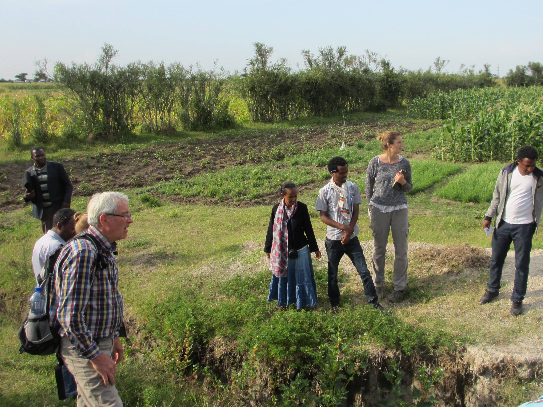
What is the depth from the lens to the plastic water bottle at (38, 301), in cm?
271.1
